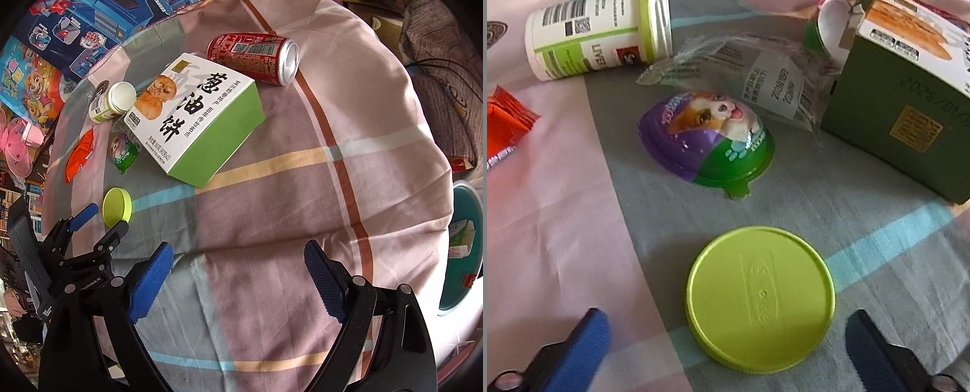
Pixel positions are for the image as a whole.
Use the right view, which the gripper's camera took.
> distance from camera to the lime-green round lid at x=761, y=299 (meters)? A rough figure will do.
0.12
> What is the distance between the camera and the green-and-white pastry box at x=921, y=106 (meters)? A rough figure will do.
0.14
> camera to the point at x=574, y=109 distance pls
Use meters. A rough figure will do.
0.18
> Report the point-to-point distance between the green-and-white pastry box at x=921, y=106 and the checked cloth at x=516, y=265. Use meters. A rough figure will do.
0.20
